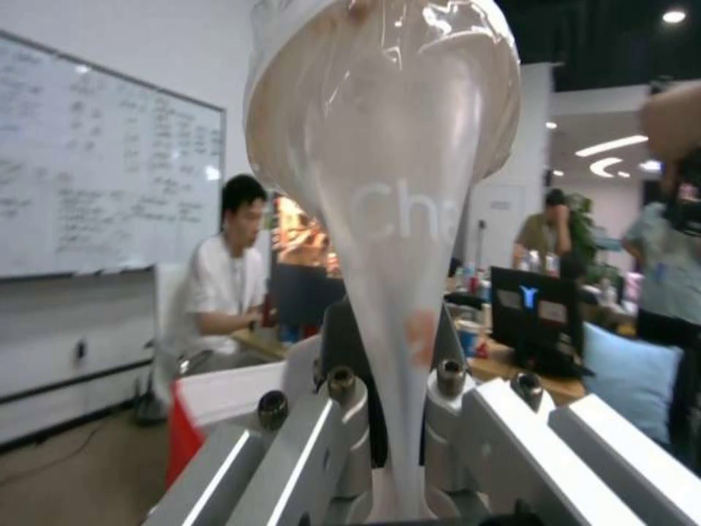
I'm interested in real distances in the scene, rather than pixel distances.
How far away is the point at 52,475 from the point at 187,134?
1.620m

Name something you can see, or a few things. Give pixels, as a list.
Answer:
- clear plastic cup (386,168)

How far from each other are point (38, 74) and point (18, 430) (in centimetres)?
140.1

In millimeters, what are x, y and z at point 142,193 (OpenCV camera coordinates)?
(-1270, -329, 2137)

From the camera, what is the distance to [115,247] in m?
2.030

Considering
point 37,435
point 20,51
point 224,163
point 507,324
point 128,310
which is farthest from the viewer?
point 224,163

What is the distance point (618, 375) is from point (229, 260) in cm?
193.9

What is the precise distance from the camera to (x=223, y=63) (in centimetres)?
256.9

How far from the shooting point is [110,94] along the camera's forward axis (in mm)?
1968

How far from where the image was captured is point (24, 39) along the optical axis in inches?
65.72

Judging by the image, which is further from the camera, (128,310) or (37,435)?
(128,310)

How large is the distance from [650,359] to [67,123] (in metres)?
3.042

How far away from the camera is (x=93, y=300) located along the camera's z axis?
6.854 feet

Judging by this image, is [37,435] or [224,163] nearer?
[37,435]

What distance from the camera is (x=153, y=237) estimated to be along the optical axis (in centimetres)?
220.7

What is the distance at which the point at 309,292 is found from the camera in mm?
1243

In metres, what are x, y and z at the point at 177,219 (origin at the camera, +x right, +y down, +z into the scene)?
(-1.146, -0.228, 2.336)

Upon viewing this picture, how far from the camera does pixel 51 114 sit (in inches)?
69.21
